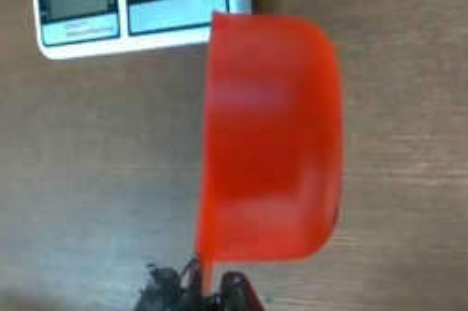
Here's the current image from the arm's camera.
> Estimate the scoop at pixel (270, 200)'s real width, not how big it looks in the image. Answer in centimetres.
2.3 cm
> What is the longest measurement of the scoop at pixel (270, 200) in centimetres?
4.2 cm
